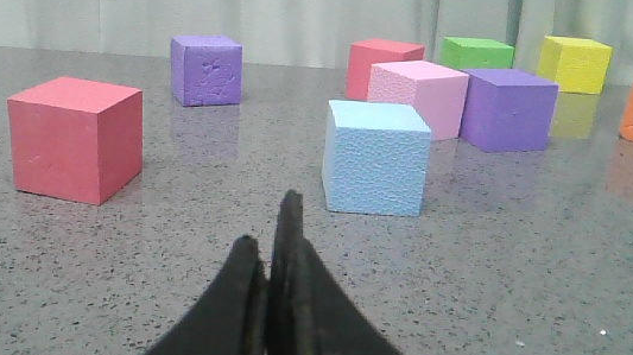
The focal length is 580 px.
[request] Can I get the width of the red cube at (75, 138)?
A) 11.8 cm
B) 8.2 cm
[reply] B
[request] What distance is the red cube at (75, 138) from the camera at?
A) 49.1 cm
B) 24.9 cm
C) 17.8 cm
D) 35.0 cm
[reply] D
